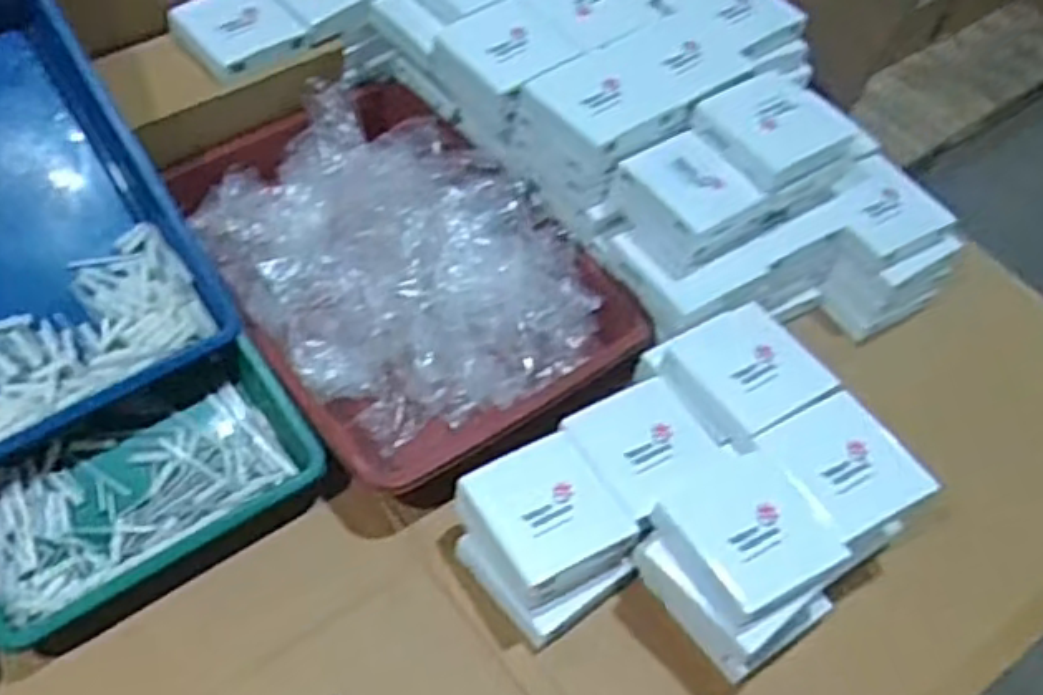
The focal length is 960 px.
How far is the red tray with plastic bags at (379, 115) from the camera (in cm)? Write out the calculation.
Opposite edges: (298, 111), (507, 450)
True span ≈ 31.4 cm
Span in the image = √((507 - 298)² + (450 - 111)²) = 398 px
Depth = focal length × true span / span in the image = 960 × 31.4 / 398 = 75.7 cm
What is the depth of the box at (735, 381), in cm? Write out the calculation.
Opposite edges: (653, 350), (840, 385)
True span ≈ 13.0 cm
Span in the image = √((840 - 653)² + (385 - 350)²) = 190 px
Depth = focal length × true span / span in the image = 960 × 13.0 / 190 = 65.7 cm
